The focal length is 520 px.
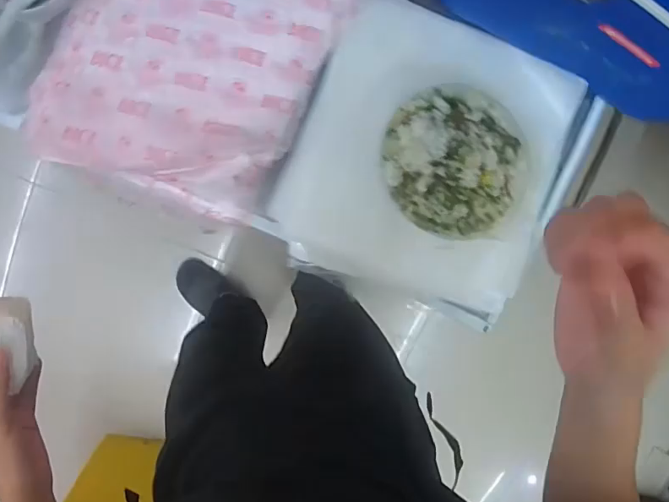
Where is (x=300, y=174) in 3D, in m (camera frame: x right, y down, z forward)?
(-0.034, -0.079, 0.528)

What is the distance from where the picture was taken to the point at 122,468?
4.018 ft

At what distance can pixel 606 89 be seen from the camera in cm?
51.3

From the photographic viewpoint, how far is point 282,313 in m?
1.39

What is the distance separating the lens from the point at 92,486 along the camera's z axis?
3.826 feet

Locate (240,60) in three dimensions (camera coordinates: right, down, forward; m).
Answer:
(-0.095, -0.197, 0.505)

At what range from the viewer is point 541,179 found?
1.807ft

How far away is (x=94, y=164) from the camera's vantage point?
48.5 cm

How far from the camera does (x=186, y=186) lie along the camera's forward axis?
0.50m

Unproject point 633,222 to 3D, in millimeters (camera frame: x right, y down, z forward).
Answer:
(127, -16, 196)

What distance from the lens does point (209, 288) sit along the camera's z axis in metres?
1.43

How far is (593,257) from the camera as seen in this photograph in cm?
20.5
